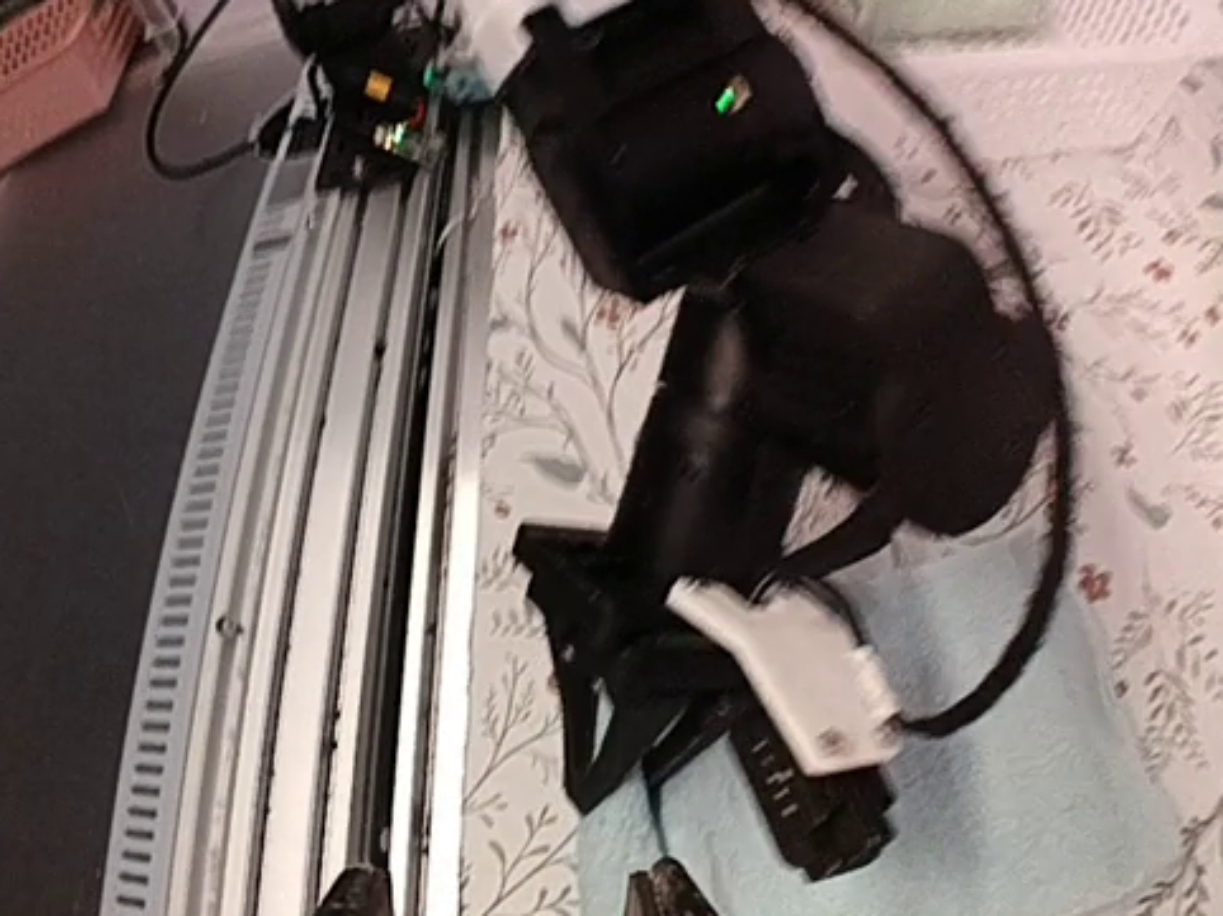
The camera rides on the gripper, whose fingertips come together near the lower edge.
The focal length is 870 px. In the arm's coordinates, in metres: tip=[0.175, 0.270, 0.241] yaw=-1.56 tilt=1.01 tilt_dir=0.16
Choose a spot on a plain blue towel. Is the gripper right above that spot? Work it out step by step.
Plain blue towel: pixel (1033, 818)
Where the gripper would land: (661, 914)
Offset right in the picture ≈ 0.149 m
Offset up in the picture ≈ 0.013 m
Picture right, in the arm's axes = (cos(yaw), sin(yaw)) = (cos(-1.56), sin(-1.56)) = (0.011, -1.000)
Picture up, in the arm's axes = (-sin(yaw), cos(yaw)) = (1.000, 0.011)
Move = offset right × picture right + offset up × picture up = 0.149 × (0.011, -1.000) + 0.013 × (1.000, 0.011) = (0.015, -0.149) m
Goal = tip + move = (0.175, 0.270) + (0.015, -0.149) = (0.190, 0.121) m
Distance to move = √(0.015² + (-0.149)²) = 0.150 m
Lined up (within 0.02 m)? 0.150 ≥ 0.02, so no
